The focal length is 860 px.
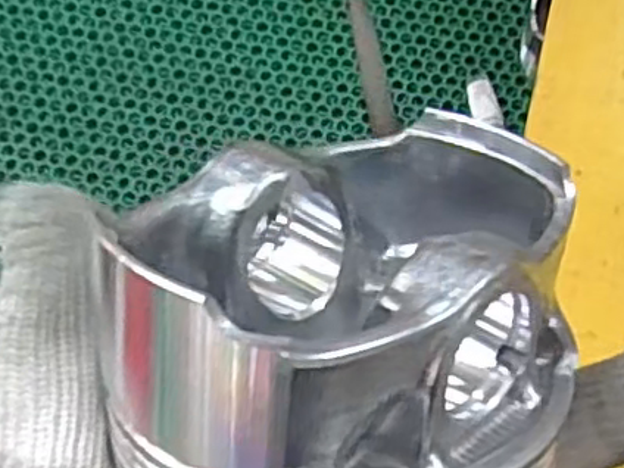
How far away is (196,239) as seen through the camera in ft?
0.478

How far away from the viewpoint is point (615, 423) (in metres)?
0.155

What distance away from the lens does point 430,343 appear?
0.388 feet

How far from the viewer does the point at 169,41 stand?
700mm

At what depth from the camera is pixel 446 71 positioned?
0.676m

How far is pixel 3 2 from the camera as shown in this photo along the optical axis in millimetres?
727

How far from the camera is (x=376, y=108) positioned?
2.186 ft

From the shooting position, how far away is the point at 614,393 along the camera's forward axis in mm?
157
